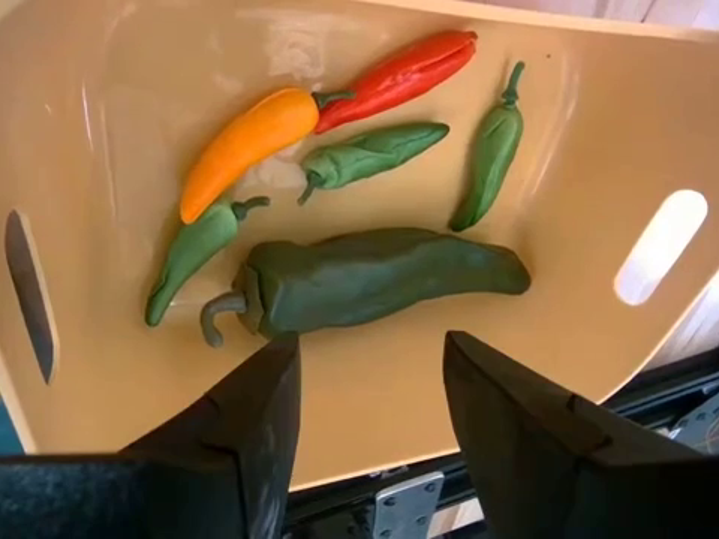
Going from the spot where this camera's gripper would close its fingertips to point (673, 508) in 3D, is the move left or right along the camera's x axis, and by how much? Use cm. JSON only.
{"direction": "right", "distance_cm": 2.7}

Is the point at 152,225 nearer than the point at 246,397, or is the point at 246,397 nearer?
the point at 246,397

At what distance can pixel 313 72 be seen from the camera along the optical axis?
0.152 metres

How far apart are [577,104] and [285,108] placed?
0.376 feet

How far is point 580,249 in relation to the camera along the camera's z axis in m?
0.204

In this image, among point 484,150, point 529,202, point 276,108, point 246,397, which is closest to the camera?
point 246,397

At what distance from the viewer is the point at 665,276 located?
0.589 ft

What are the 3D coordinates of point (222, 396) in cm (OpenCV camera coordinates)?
(-2.1, 1.9, 7.3)

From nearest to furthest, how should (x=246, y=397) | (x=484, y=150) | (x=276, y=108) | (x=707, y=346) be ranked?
1. (x=246, y=397)
2. (x=276, y=108)
3. (x=484, y=150)
4. (x=707, y=346)

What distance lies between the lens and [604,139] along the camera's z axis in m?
0.185

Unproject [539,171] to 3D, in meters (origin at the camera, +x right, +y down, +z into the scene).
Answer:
(0.074, -0.041, 0.207)

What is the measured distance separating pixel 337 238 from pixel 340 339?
0.042 metres

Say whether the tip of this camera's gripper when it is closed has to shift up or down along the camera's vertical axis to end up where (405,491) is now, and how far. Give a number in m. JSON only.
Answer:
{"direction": "down", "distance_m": 0.130}

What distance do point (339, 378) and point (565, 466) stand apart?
12.7cm

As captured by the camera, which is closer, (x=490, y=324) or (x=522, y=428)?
(x=522, y=428)

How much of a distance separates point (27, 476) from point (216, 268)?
14.9 cm

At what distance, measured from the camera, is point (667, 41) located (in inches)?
5.74

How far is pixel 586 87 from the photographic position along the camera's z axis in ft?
0.598

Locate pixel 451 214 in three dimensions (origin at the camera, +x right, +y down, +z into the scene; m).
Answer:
(0.039, -0.023, 0.211)

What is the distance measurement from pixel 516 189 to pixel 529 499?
15.8 centimetres

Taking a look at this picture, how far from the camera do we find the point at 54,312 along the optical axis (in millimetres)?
116

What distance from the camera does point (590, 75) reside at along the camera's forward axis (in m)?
0.178

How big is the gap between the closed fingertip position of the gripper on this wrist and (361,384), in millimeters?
82

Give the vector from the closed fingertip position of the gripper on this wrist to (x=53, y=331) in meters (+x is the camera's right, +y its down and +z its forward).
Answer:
(-0.079, -0.004, 0.005)

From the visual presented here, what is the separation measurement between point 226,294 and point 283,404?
0.091m

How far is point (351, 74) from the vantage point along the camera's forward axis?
0.157m
